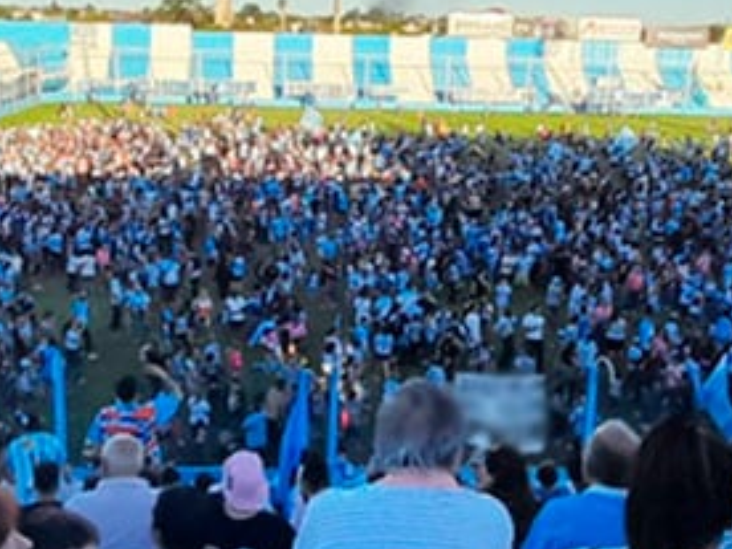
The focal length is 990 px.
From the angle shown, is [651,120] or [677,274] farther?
[651,120]

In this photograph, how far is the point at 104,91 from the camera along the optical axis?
174 ft

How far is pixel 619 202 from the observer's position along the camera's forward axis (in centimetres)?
2275

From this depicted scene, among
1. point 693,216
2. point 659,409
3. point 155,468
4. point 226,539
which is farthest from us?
point 693,216

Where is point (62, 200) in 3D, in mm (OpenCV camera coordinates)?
(-6306, -1535, 20466)

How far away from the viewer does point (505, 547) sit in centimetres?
198

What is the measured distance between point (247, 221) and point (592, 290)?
698 centimetres

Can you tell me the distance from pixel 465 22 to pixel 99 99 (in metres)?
32.1

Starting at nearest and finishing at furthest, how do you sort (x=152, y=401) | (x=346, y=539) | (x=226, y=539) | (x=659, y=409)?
(x=346, y=539) → (x=226, y=539) → (x=152, y=401) → (x=659, y=409)

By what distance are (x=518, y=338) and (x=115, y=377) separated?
564cm

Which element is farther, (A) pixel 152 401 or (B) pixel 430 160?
(B) pixel 430 160

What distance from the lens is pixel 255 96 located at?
52188 mm

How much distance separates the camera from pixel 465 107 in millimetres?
52155

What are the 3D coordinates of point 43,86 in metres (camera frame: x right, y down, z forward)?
(-17.18, -10.01, 52.62)

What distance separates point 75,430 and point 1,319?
2.36 m

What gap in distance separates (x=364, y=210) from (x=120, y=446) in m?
17.1

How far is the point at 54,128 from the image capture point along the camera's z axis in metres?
33.0

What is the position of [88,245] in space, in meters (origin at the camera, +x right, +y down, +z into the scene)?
(-4.67, -0.49, 16.59)

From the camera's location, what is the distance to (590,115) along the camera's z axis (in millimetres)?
51464

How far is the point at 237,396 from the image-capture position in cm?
1118

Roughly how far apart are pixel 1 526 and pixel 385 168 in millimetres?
24880

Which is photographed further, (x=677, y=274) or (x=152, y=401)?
(x=677, y=274)

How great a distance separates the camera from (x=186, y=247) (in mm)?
18088
